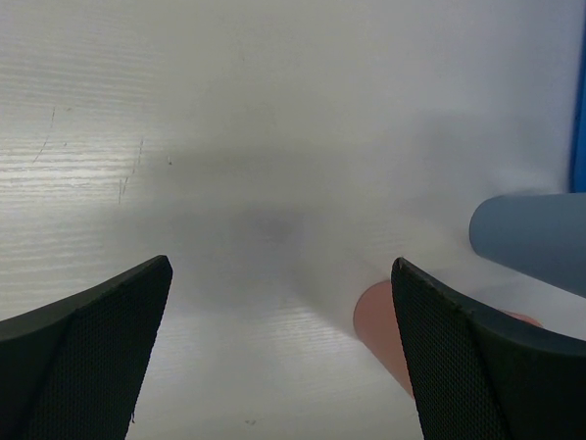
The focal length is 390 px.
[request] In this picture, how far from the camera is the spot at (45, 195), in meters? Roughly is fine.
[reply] The spot at (45, 195) sits about 0.24 m away.
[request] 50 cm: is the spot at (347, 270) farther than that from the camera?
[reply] no
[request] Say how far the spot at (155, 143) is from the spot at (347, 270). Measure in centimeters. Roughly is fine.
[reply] My estimate is 18 cm.
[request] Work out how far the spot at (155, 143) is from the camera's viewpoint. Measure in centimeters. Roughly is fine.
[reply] Close to 26 cm.
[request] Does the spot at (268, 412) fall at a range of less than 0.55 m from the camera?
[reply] yes
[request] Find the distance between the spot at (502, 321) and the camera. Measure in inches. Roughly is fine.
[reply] Approximately 3 in.
